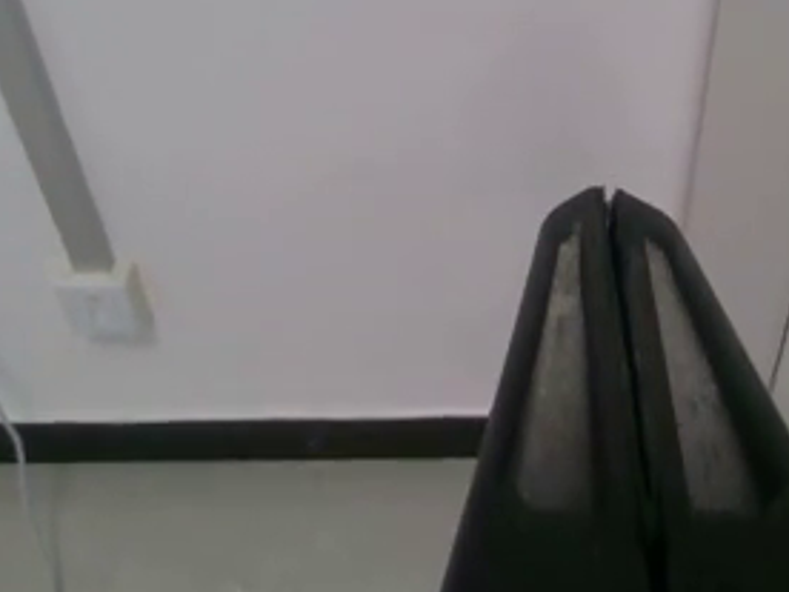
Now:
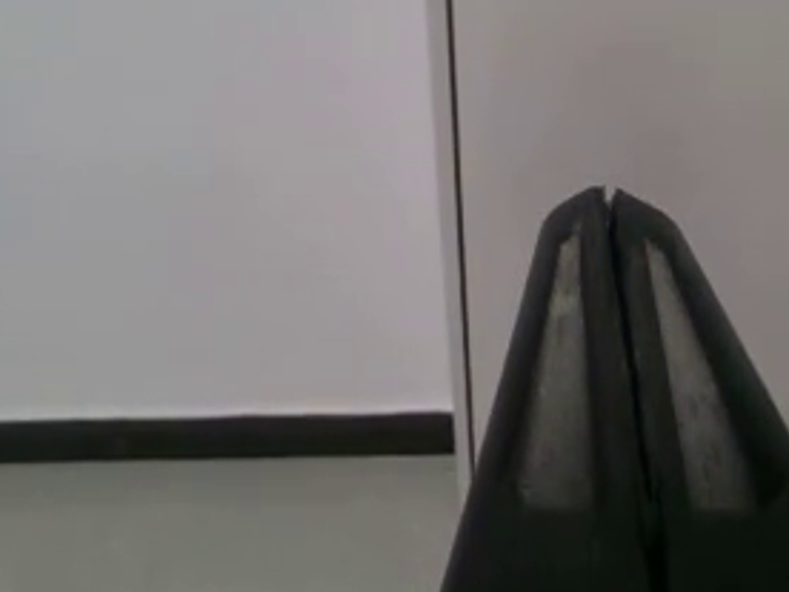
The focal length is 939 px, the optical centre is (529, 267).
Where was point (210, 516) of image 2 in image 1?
[409, 511]
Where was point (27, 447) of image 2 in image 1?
[232, 444]
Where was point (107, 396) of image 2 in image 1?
[315, 396]
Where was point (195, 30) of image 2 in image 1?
[468, 53]
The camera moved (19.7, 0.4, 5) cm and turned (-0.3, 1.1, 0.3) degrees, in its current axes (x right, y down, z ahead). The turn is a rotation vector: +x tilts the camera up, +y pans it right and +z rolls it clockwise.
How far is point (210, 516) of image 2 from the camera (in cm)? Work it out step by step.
Match in image 1: (409, 511)
Lens distortion: small
Corrected for the turn = (409, 511) rotated by (0.3, -1.1, -0.3) degrees = (392, 507)
Parallax in x = 392 - 210 = 182 px
Pixels from centre = 392 - 529 = -137 px
Depth = (focal length * move right - pixels from centre * move ahead) / parallax = (939 * 19.7 - (-137) * 5) / 182 = (18498.3 - (-685)) / 182 = 19183.3 / 182 = 105.4 cm
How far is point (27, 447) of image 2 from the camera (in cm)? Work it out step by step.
Match in image 1: (232, 444)
Lens distortion: small
Corrected for the turn = (232, 444) rotated by (0.3, -1.1, -0.3) degrees = (213, 442)
Parallax in x = 213 - 27 = 186 px
Pixels from centre = 213 - 529 = -316 px
Depth = (focal length * move right - pixels from centre * move ahead) / parallax = (939 * 19.7 - (-316) * 5) / 186 = (18498.3 - (-1580)) / 186 = 20078.3 / 186 = 107.9 cm
